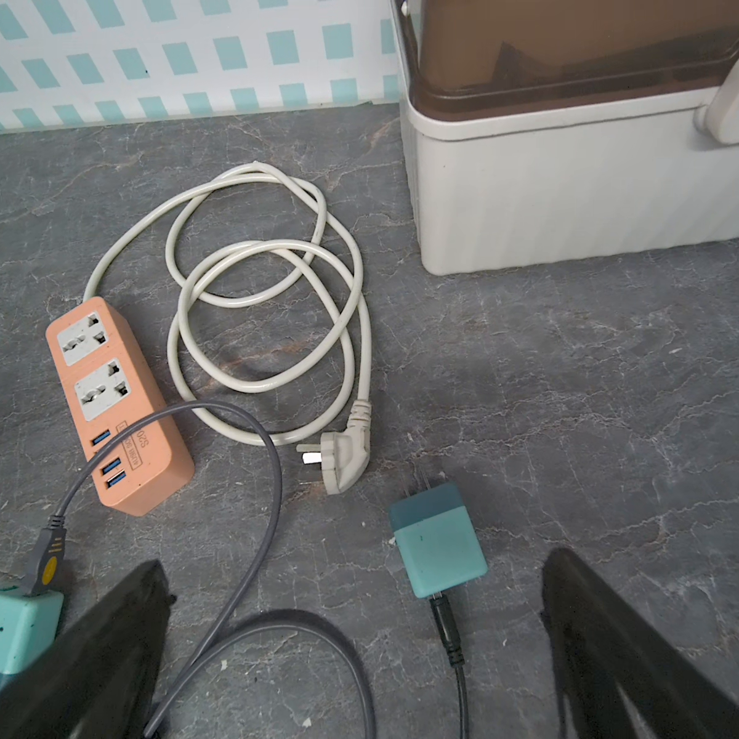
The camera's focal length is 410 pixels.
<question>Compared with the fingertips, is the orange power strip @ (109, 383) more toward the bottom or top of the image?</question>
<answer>top</answer>
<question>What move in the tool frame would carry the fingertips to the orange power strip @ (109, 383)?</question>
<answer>left by 17.0 cm, down by 5.7 cm and forward by 18.9 cm</answer>
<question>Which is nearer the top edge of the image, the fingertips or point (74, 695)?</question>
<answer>the fingertips</answer>
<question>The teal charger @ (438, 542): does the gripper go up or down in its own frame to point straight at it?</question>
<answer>down</answer>
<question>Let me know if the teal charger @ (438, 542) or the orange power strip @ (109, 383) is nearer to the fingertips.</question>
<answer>the teal charger</answer>
